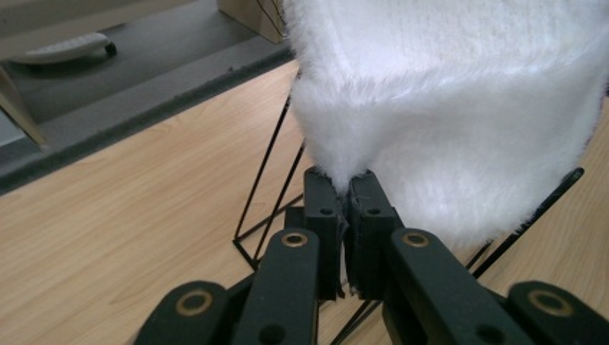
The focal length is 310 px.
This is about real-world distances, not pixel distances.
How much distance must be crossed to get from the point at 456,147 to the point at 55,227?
0.359 meters

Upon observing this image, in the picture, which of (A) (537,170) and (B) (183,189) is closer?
(A) (537,170)

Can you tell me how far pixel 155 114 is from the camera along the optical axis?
1267 mm

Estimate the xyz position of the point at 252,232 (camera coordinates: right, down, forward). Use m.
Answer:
(-0.051, 0.057, 0.300)

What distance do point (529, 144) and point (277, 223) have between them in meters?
0.232

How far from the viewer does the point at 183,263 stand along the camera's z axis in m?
0.281

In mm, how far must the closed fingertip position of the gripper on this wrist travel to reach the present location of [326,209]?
33

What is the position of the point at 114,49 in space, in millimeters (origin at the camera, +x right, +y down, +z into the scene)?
(-943, -609, 1529)

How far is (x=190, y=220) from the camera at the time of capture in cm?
30.9

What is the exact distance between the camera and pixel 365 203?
0.273 feet

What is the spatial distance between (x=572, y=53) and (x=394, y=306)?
3.59 inches

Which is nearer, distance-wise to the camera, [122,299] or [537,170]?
[537,170]

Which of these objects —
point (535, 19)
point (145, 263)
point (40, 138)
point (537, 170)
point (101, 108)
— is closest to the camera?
point (535, 19)

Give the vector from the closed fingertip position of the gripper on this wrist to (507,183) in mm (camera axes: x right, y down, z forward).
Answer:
(70, -3, 8)

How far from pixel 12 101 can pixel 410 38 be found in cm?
145.5

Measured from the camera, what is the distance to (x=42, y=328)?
0.804 ft

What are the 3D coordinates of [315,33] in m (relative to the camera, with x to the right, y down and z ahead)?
(0.003, -0.041, 0.092)

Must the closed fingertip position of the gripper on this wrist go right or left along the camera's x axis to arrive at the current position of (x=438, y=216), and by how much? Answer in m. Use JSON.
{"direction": "right", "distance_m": 0.043}

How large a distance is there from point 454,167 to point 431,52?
4.2 centimetres

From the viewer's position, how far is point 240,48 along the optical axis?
5.248 ft

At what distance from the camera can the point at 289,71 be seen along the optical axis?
0.478 m

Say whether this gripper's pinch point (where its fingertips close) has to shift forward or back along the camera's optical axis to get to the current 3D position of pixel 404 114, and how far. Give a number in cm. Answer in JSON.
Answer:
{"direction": "back", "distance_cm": 1.7}

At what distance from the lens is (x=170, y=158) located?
36.0 cm

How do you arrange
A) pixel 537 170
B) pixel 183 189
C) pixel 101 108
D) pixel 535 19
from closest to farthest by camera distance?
pixel 535 19 < pixel 537 170 < pixel 183 189 < pixel 101 108

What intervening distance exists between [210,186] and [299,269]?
0.294m

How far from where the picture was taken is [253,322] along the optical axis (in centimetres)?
4.8

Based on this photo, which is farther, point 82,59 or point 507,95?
point 82,59
